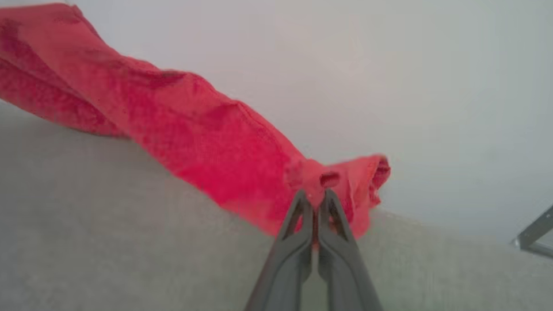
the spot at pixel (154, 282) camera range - 7.7 in
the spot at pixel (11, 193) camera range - 9.6 in
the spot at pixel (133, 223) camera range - 9.1 in
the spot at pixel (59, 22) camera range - 7.4 in
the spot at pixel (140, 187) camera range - 10.2 in
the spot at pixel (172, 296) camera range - 7.5 in
